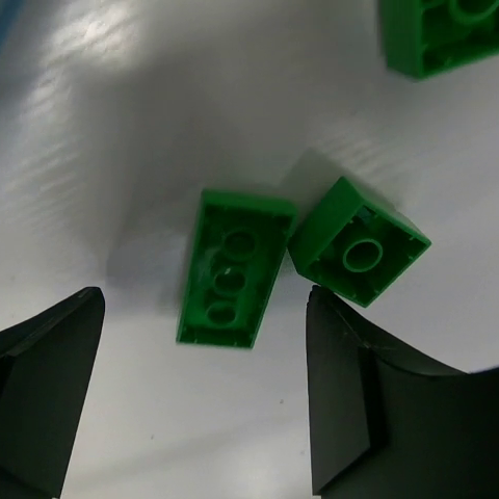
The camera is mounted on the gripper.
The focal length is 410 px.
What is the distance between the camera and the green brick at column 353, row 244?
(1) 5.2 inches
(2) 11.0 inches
(1) 5.2 inches
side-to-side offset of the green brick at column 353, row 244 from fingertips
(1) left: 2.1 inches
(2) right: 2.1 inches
(2) right: 2.1 inches
